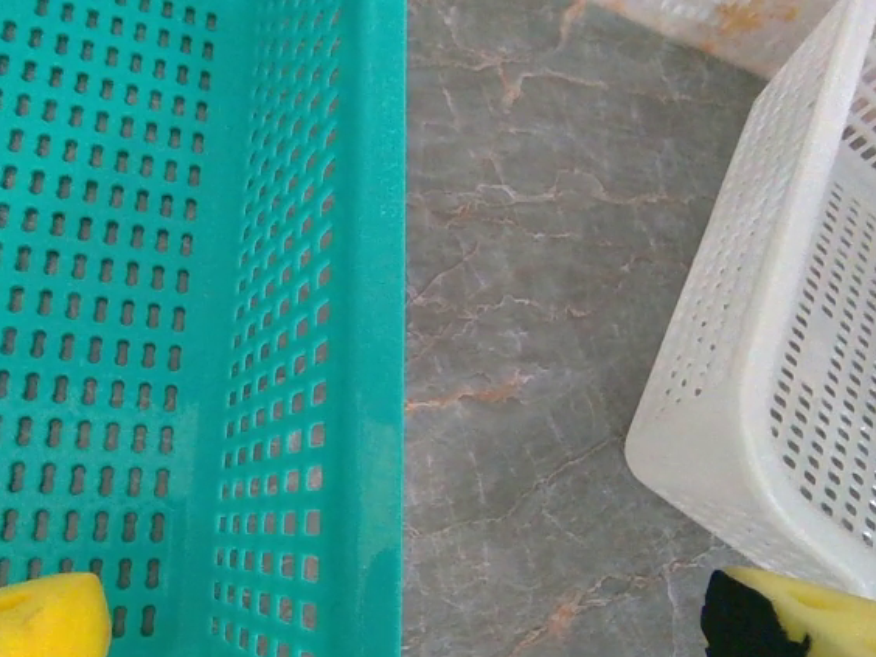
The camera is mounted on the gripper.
Which side of the frame, left or right, is free of the white basket at pixel (764, 427)?
left

Which direction, right or left, would you tug the white basket at pixel (764, 427) to get it nearer the middle of the image?
left

